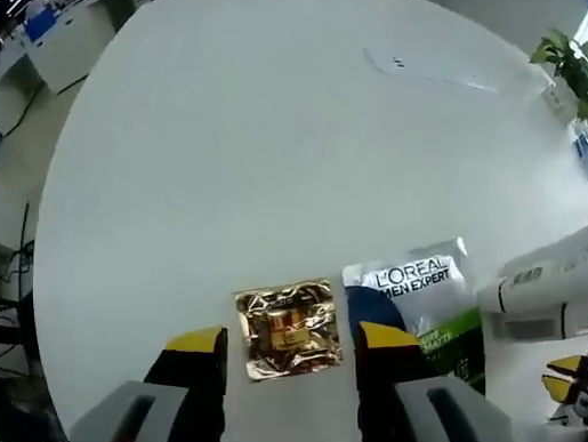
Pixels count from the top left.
distance camera to the white worktop at pixel x=254, y=135: 197 mm
distance camera to the flat silver-and-green pouch at pixel x=425, y=300: 151 mm
distance camera to the gold foil sachet at pixel x=289, y=330: 146 mm
distance camera to the point at x=223, y=310: 149 mm
distance camera to the point at x=214, y=294: 152 mm
distance camera to the point at x=322, y=55: 249 mm
the point at x=288, y=134 depth estimate: 200 mm
